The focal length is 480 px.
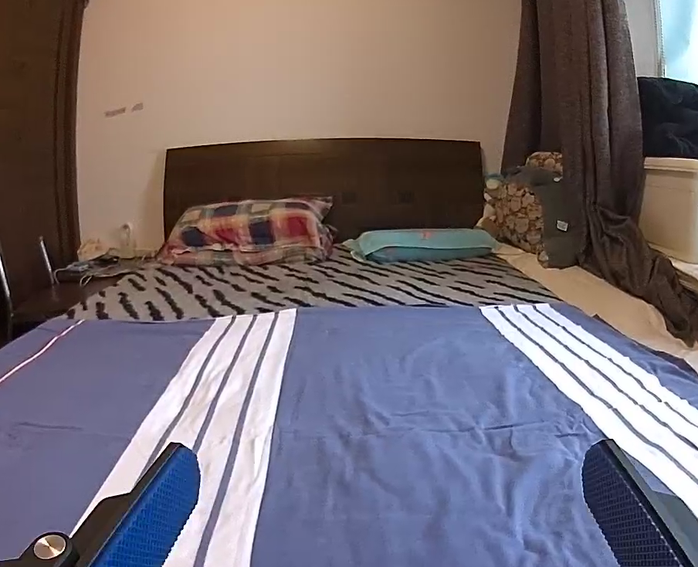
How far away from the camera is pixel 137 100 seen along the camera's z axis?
6.874ft

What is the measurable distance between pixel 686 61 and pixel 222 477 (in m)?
2.12

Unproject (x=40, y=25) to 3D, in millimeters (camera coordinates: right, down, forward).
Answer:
(-1476, -1235, 1655)

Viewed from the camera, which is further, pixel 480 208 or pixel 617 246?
pixel 480 208

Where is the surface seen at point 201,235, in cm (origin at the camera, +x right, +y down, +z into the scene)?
(-58.1, -19.3, 180.3)

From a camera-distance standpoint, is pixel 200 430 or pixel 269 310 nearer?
pixel 200 430

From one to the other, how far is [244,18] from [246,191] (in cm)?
87.2

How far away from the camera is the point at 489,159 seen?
2.17 metres

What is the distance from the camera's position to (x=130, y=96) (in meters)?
2.09

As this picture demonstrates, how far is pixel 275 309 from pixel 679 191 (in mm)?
1233

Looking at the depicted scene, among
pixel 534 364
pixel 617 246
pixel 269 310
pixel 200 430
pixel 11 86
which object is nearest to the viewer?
pixel 200 430

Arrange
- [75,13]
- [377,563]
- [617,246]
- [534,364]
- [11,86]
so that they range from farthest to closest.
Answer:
[75,13] → [11,86] → [617,246] → [534,364] → [377,563]

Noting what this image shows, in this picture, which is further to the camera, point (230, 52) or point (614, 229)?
point (230, 52)

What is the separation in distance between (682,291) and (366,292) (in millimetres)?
899

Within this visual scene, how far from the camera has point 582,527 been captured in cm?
38.4

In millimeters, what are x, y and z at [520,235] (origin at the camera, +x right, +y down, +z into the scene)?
(692, -201, 1849)

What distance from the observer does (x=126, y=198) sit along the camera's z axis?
219.7 cm

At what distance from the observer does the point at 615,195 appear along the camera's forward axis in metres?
1.41

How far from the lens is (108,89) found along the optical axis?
6.823ft

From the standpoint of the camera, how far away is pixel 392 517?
0.42 meters

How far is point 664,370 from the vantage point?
2.401ft

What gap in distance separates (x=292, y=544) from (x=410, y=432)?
24.7 centimetres

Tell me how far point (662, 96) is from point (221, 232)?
5.461 feet
